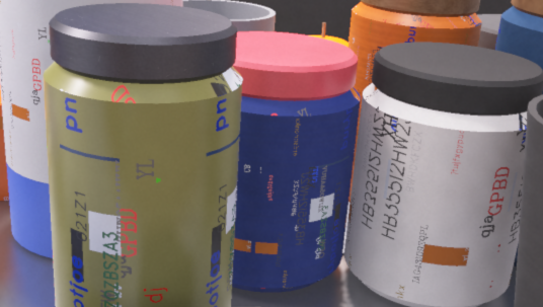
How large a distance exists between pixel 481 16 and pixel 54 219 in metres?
0.346

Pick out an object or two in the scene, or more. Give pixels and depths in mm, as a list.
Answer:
- jar [440, 173]: 312 mm

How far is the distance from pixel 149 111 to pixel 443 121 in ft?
0.430

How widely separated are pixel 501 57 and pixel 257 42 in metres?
0.114

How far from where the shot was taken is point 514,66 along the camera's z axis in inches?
13.01

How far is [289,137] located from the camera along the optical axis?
1.030 feet

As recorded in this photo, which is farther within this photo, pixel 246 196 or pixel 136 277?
pixel 246 196

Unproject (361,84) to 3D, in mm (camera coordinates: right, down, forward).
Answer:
(50, -39, 417)

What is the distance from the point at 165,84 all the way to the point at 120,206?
4.3 centimetres

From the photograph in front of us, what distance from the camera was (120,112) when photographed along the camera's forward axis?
23.5 centimetres

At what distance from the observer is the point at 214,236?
26.6 cm

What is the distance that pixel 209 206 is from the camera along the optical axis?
259 millimetres

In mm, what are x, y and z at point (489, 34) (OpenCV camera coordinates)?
(136, -74, 463)

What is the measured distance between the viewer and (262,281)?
1.109ft

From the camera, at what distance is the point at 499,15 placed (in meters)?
0.516

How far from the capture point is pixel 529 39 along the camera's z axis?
353 mm
